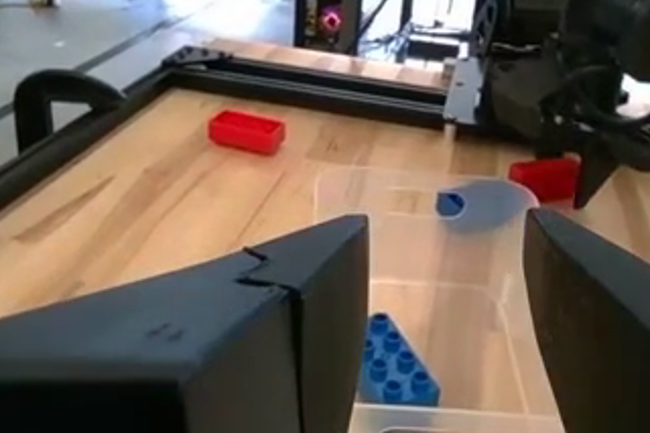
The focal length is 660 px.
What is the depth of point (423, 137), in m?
0.680
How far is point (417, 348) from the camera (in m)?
0.401
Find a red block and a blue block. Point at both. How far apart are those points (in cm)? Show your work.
Red block: at (252, 133), depth ≈ 60.6 cm
Blue block: at (399, 383), depth ≈ 34.2 cm
Difference across the image ≈ 18.1 cm
Depth difference = 60.6 − 34.2 = 26.4 cm
Straight-line distance = √(difference across the image² + depth difference²) = √(18.1² + 26.4²) = 32.0 cm
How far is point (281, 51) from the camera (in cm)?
83.1
